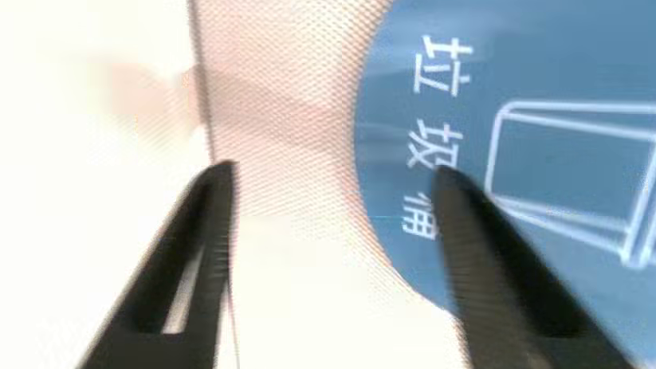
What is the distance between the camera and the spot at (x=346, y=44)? around 11.1 cm
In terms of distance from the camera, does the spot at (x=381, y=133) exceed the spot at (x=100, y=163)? no
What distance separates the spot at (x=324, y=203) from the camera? around 13.3 cm
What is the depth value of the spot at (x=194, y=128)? around 13.5 cm
